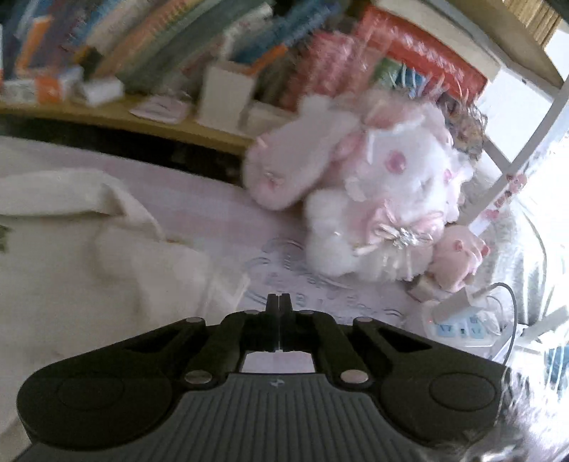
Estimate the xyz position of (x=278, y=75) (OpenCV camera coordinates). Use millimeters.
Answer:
(5, -184, 263)

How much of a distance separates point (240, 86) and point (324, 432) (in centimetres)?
29.2

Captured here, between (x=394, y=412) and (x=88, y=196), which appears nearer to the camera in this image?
(x=394, y=412)

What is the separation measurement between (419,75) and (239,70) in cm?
22.1

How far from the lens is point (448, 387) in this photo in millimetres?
44

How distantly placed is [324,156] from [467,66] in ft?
0.90

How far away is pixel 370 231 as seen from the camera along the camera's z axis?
0.22 metres

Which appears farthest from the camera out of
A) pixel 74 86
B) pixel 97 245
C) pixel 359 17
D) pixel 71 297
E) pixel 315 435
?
pixel 74 86

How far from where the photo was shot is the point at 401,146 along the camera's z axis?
0.634 ft

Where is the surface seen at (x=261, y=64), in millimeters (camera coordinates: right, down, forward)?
(-13, -173, 227)

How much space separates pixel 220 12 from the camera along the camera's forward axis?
0.22 meters

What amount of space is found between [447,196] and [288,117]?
7.57 inches

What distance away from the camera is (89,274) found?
0.582ft

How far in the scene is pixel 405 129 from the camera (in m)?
0.19

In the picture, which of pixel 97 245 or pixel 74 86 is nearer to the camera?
pixel 97 245

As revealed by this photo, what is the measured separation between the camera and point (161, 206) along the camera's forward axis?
9.79 inches

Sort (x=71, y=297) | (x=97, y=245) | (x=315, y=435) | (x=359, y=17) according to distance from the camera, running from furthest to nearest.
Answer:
1. (x=359, y=17)
2. (x=97, y=245)
3. (x=71, y=297)
4. (x=315, y=435)

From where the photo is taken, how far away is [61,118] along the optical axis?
0.803 ft

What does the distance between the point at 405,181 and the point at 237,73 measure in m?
0.20

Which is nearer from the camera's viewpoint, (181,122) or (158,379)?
(158,379)

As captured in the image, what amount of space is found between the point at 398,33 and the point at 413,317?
32.8 centimetres

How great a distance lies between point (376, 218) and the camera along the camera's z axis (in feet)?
0.72

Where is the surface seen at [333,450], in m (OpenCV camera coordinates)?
(0.010, 0.037, 0.034)
